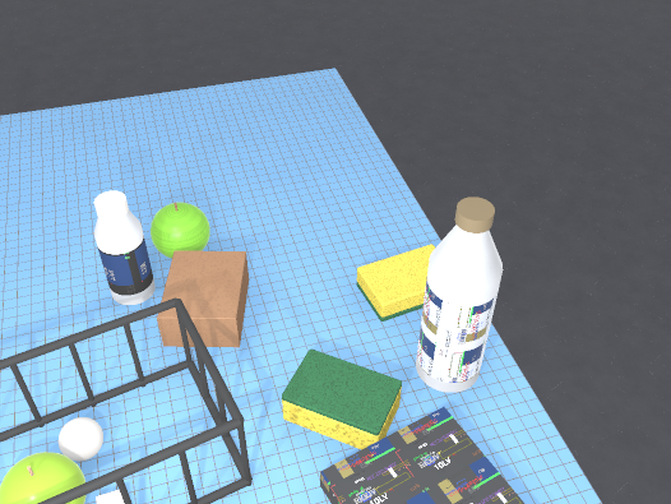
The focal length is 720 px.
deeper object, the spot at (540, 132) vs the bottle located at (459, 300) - The spot at (540, 132).
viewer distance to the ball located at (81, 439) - 24.0 inches.
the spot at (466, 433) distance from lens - 24.7 inches.
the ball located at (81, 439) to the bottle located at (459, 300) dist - 13.3 inches.
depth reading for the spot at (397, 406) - 26.1 inches.
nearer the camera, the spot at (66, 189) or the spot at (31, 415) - The spot at (31, 415).
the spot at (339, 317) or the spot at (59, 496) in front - The spot at (59, 496).
